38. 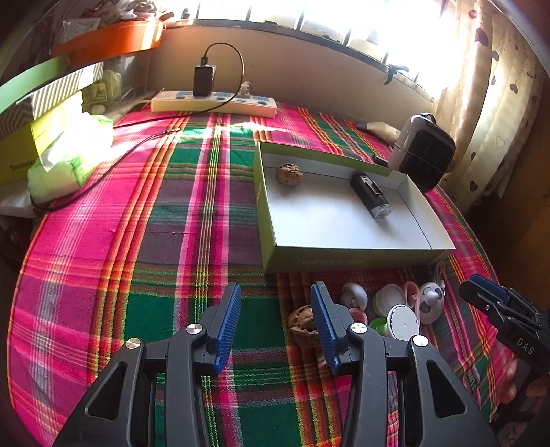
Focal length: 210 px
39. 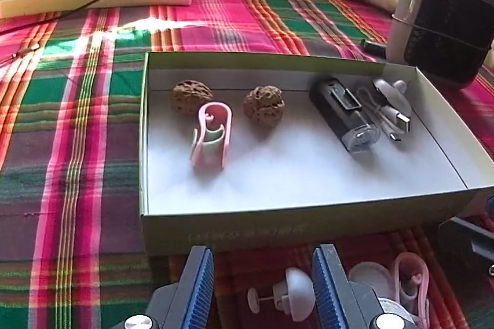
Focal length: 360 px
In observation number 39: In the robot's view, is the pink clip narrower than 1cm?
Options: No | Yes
No
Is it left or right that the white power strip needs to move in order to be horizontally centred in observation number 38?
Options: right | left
right
